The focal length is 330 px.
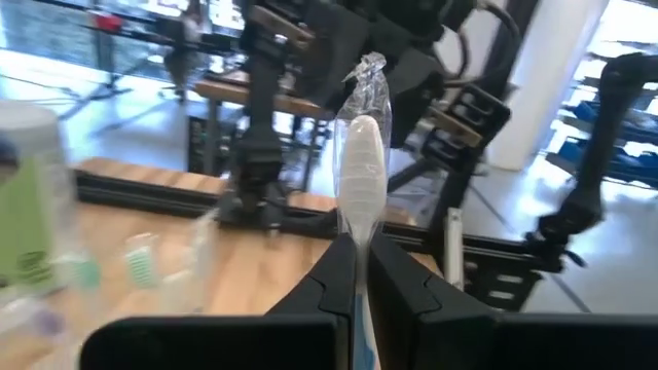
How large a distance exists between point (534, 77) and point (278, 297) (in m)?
4.096

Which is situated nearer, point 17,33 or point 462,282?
point 462,282

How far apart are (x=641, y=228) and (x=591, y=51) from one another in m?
1.954

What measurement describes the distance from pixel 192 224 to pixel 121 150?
8.315 feet

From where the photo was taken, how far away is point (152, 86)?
3.947m

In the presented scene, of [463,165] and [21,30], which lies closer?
[463,165]

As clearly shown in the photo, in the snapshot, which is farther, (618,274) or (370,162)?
(618,274)

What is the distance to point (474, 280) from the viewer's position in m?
0.674

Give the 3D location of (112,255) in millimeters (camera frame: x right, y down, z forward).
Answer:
(-322, 99, 486)

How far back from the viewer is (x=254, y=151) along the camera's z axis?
54.7cm

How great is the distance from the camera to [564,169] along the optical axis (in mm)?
3788

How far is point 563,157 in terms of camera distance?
3776 mm

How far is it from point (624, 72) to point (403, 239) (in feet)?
1.494

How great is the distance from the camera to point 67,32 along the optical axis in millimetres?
3836

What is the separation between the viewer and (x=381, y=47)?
0.705 ft

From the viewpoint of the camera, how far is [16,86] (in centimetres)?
345.6

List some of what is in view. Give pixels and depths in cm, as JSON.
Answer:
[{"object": "wrapped toothbrush", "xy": [359, 169], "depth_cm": 10.3}]

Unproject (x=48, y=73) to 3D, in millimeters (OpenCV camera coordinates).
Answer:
(-3367, -1368, 3929)
